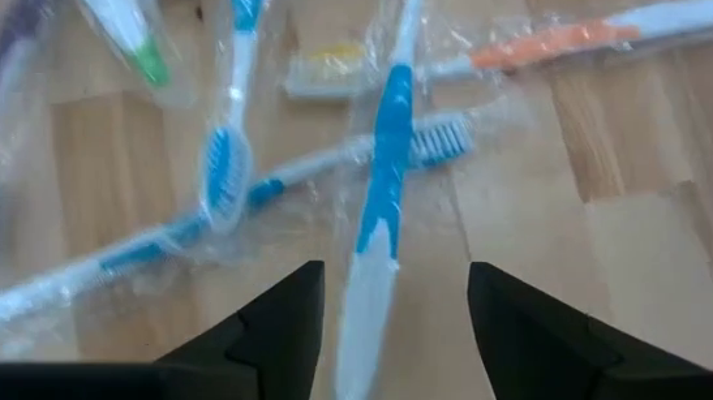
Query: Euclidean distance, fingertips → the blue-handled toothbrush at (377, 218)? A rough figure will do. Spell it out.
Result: Twenty-four millimetres.
